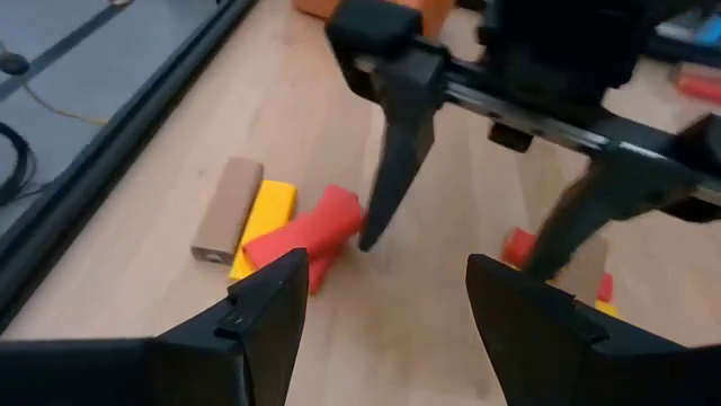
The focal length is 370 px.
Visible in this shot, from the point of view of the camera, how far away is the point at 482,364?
21.4 centimetres

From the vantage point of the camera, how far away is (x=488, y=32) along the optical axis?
5.61 inches

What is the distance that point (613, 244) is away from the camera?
299 millimetres

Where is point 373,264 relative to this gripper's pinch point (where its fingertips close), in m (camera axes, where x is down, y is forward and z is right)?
(0.019, 0.133, -0.004)

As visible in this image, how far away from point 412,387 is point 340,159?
0.569 feet

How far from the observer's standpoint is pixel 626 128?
0.144m

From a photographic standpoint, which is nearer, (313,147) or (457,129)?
(313,147)

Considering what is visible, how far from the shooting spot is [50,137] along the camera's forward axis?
127.4 cm

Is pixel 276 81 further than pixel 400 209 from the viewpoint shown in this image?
Yes

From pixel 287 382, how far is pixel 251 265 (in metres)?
0.121

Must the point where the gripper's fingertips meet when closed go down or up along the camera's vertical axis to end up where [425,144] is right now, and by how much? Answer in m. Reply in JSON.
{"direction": "up", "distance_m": 0.047}

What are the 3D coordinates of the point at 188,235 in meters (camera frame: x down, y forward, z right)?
(0.018, 0.228, -0.110)

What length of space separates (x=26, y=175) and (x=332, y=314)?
4.534 feet

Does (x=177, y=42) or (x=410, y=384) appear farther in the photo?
(x=177, y=42)

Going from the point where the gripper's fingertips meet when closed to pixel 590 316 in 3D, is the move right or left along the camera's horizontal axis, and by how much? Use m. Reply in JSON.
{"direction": "right", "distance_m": 0.033}

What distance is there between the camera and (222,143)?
281mm

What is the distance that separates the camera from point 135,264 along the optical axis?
0.209 metres

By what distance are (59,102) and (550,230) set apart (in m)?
1.799

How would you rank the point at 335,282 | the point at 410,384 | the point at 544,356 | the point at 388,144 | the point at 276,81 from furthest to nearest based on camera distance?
the point at 276,81 → the point at 335,282 → the point at 410,384 → the point at 388,144 → the point at 544,356

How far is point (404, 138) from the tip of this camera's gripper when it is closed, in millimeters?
68

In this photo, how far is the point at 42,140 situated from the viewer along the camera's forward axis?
49.59 inches

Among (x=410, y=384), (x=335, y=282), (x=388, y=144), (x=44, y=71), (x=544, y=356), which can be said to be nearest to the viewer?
(x=544, y=356)

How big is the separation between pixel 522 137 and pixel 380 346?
136 millimetres

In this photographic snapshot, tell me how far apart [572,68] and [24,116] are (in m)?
1.774

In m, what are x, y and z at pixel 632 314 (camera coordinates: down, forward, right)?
(0.077, 0.259, 0.193)

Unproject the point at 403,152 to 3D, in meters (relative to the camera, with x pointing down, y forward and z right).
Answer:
(-0.023, 0.156, 0.017)

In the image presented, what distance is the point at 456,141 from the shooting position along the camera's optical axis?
0.341 m
